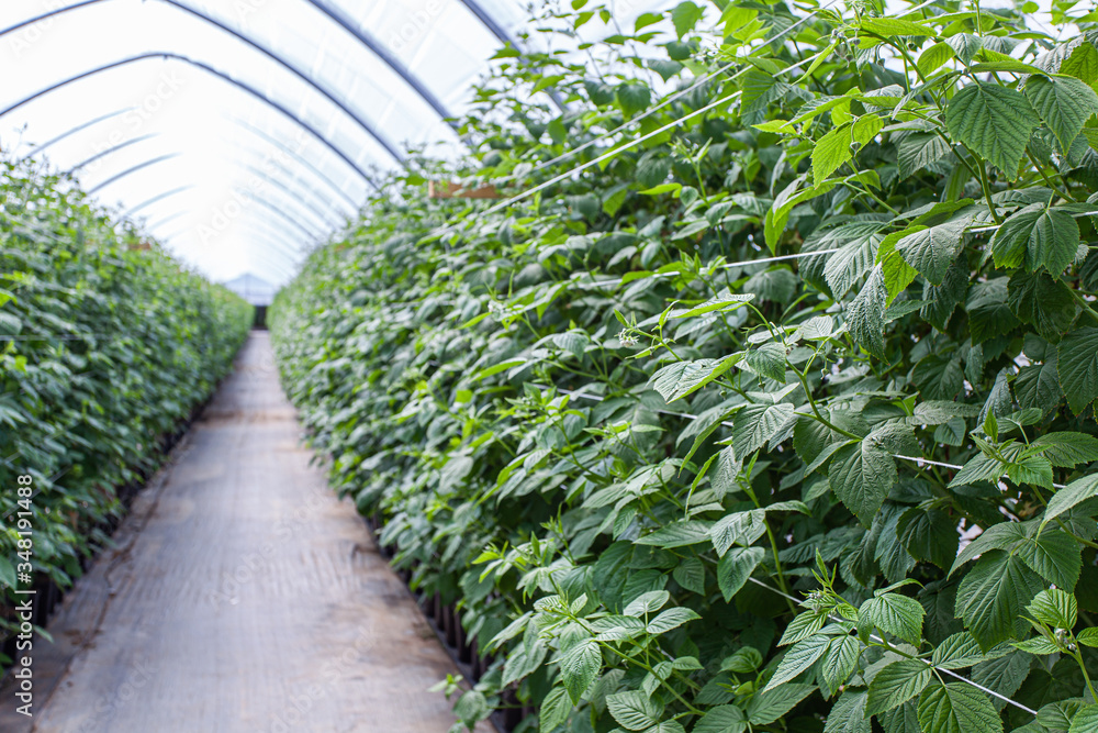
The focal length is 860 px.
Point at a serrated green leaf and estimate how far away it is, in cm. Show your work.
Location: (996, 597)
Edge pixels: (979, 645), (1012, 555)
Apparent size = √((1012 - 979)² + (645 - 555)²) = 96 px
Real size ≈ 10.2 cm
Distance = focal length × real size / apparent size = 860 × 10.2 / 96 = 91.4 cm
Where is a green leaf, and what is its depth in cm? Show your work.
Location: (993, 123)
Edge pixels: (959, 91), (1024, 153)
Apparent size = √((1024 - 959)² + (153 - 91)²) = 90 px
Real size ≈ 9.8 cm
Distance = focal length × real size / apparent size = 860 × 9.8 / 90 = 93.6 cm
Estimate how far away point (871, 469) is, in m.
1.028
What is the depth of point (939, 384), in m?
1.119
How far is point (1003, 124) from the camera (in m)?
0.929
